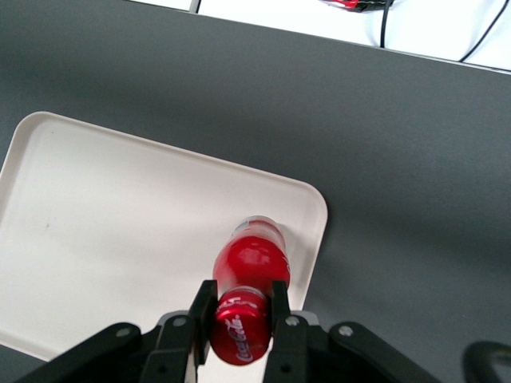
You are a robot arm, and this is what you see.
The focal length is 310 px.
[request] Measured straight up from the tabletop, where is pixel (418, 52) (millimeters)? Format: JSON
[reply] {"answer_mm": 0}
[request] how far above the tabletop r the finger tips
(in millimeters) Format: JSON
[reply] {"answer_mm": 183}
